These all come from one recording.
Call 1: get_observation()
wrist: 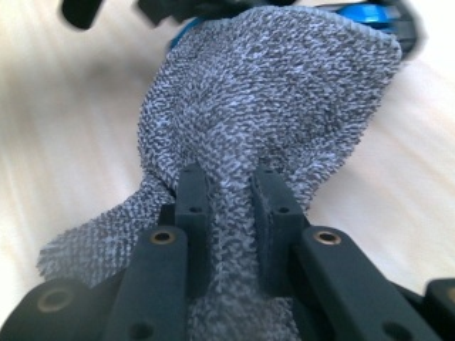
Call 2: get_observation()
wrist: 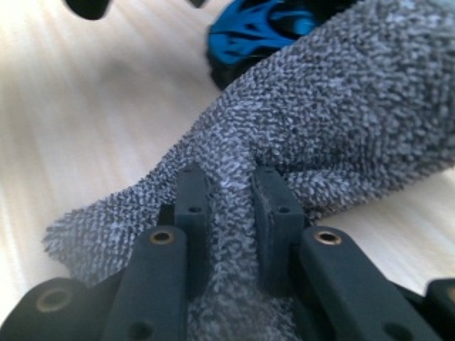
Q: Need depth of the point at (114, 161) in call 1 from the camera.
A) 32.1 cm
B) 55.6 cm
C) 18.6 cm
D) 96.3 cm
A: C
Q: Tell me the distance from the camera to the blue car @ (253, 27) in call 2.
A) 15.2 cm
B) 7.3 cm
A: A
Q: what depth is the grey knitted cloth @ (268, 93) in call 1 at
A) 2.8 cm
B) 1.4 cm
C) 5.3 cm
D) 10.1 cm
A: D
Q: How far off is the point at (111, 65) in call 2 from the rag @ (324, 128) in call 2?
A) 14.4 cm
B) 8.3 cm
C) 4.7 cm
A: A
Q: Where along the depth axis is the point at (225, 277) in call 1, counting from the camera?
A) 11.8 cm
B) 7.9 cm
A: B
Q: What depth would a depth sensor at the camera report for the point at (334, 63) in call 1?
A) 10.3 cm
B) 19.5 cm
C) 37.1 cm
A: A
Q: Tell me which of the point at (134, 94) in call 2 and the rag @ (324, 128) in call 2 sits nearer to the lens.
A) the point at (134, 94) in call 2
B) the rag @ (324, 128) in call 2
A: B
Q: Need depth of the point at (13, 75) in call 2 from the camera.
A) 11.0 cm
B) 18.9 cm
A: B
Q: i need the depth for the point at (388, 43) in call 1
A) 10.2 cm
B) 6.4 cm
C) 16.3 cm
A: A
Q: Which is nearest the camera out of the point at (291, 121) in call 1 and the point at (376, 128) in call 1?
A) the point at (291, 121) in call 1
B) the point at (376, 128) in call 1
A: A
